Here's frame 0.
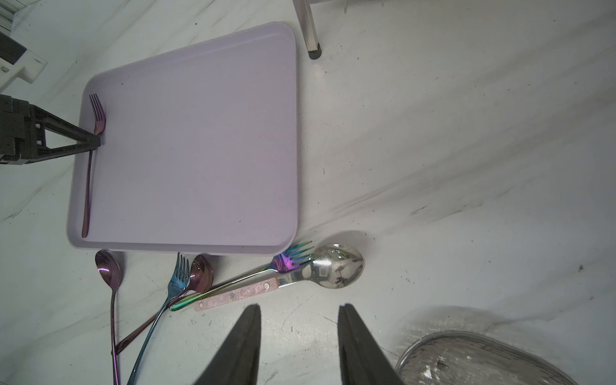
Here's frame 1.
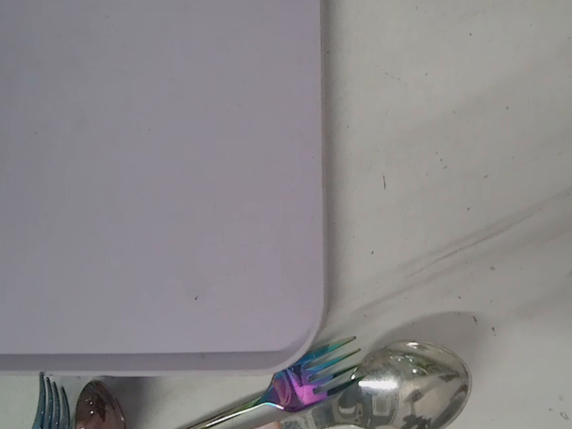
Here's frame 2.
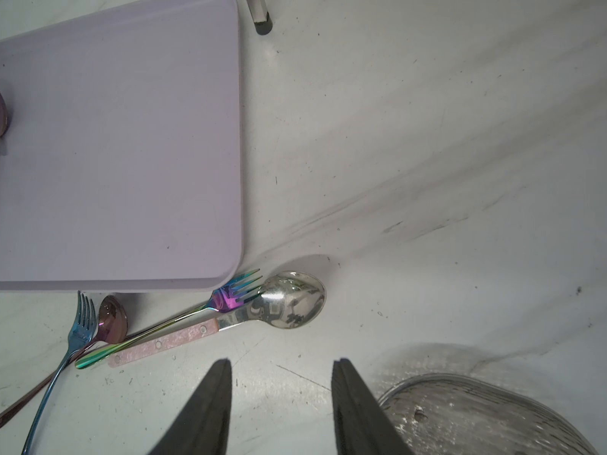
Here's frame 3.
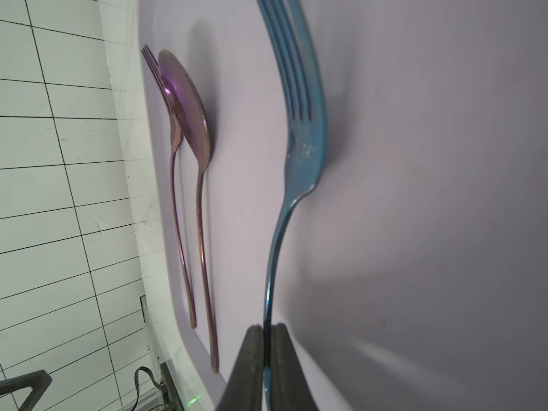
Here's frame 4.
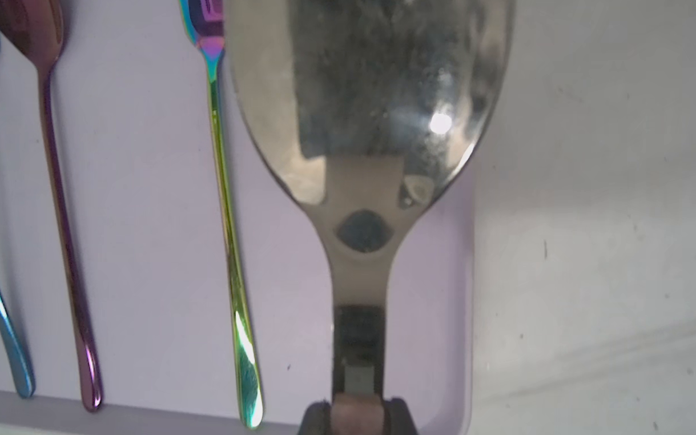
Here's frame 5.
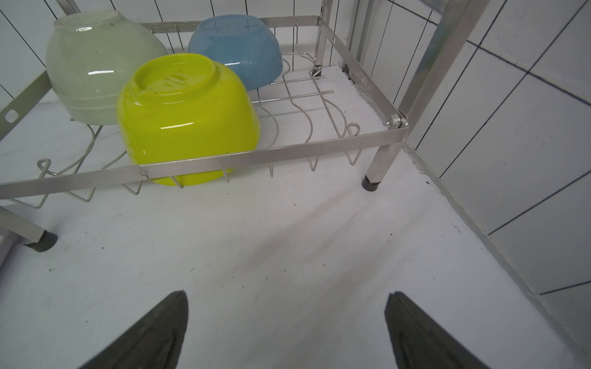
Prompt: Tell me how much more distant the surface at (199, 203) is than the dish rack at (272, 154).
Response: 66 mm

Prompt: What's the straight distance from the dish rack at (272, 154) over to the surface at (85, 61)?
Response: 166 mm

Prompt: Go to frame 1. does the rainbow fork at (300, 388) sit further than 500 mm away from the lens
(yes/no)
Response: no

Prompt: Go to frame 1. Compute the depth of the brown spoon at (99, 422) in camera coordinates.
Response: 252 mm

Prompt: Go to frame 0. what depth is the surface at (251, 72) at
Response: 285 mm

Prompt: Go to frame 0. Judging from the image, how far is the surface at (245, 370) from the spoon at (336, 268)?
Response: 142 mm

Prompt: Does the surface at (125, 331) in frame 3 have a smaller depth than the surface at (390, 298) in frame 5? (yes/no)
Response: no

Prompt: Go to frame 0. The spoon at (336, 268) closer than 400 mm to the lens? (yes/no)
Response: yes

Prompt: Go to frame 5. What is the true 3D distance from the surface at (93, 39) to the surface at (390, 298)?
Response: 263 mm

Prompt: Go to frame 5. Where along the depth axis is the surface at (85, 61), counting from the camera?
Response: 161 mm

